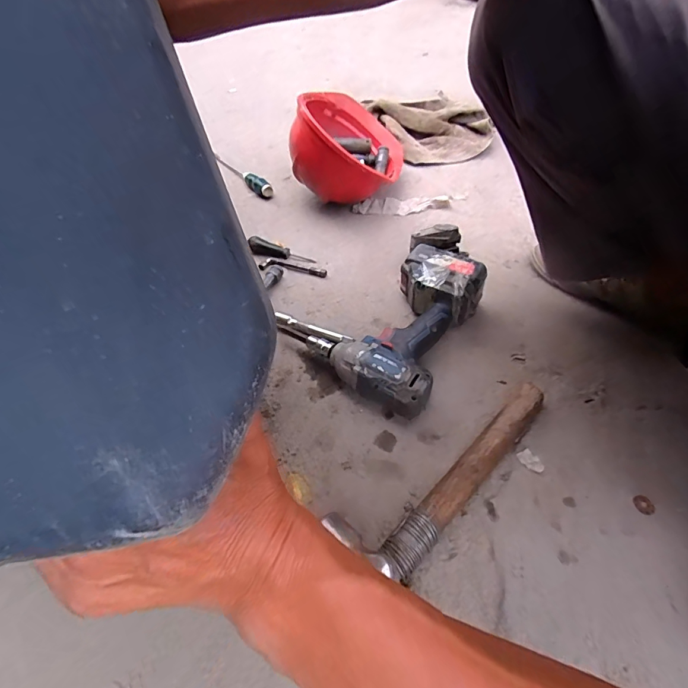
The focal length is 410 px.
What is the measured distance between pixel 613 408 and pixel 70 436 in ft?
1.839

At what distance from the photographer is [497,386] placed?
20.86 inches

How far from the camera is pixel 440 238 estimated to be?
64.0cm

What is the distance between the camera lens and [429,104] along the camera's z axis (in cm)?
106.9

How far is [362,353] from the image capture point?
19.74 inches

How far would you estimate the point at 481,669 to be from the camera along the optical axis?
0.526 ft

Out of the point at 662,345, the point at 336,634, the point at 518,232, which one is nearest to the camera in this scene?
the point at 336,634

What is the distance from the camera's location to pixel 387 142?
874mm

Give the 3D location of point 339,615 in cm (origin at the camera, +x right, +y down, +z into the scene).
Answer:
(-0.2, 11.4, 17.6)

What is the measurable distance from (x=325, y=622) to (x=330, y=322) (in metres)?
0.461

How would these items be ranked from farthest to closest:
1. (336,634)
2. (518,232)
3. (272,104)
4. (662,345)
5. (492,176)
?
(272,104) > (492,176) > (518,232) > (662,345) > (336,634)

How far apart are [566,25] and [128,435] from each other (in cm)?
43.0

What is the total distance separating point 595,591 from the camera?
0.381 meters

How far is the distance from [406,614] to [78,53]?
0.223 metres

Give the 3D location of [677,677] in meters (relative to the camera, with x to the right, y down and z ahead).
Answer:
(0.269, 0.268, 0.338)

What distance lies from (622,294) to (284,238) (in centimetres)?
54.6

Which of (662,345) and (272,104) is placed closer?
(662,345)

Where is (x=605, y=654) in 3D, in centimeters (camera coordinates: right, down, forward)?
(21.9, 25.9, 35.0)

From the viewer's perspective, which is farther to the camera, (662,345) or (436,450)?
(662,345)

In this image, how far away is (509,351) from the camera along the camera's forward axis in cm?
57.0

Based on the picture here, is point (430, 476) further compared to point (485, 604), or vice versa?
point (430, 476)

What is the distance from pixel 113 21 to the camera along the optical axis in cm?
11.2

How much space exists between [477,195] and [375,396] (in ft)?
1.770
